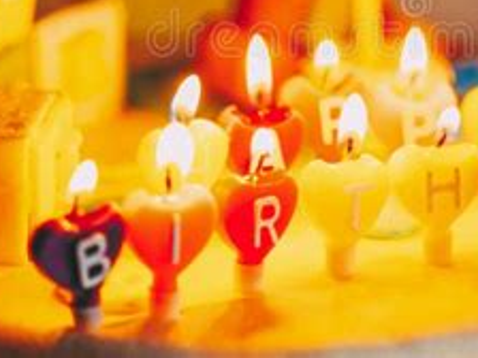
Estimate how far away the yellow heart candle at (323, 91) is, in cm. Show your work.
Edge pixels: (288, 79), (338, 157)
True size ~ 2.7 cm
Size in the image = sqrt((338 - 288)**2 + (157 - 79)**2) = 93 px
Focal length ~ 2370 px
Distance = focal length * true size / size in the image = 2370 * 2.7 / 93 = 68.8 cm
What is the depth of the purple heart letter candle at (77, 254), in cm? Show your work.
Edge pixels: (90, 160), (83, 329)
True size ~ 4.3 cm
Size in the image = sqrt((90 - 83)**2 + (329 - 160)**2) = 169 px
Distance = focal length * true size / size in the image = 2370 * 4.3 / 169 = 60.3 cm
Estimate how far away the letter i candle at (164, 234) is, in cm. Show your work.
Edge pixels: (174, 121), (156, 322)
True size ~ 5.2 cm
Size in the image = sqrt((174 - 156)**2 + (322 - 121)**2) = 202 px
Distance = focal length * true size / size in the image = 2370 * 5.2 / 202 = 61.0 cm
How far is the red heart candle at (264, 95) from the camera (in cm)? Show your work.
Edge pixels: (259, 34), (239, 174)
True size ~ 4.0 cm
Size in the image = sqrt((259 - 239)**2 + (174 - 34)**2) = 141 px
Distance = focal length * true size / size in the image = 2370 * 4.0 / 141 = 67.2 cm
